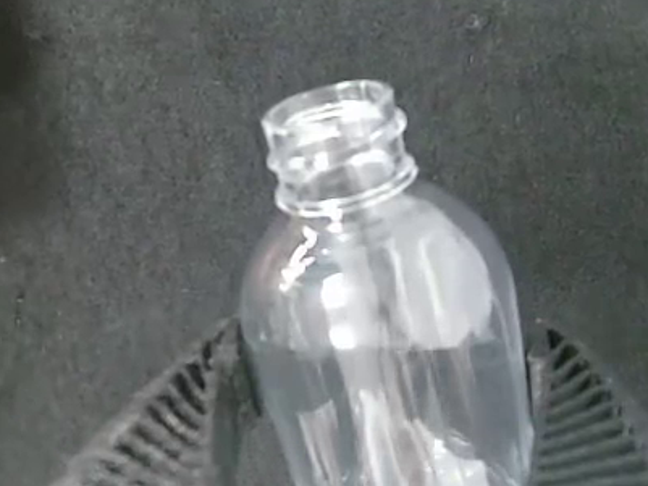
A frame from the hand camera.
What's the depth to the point at column 23, row 286 (mm)?

220

Give the pixel coordinates of the held bottle.

column 378, row 341

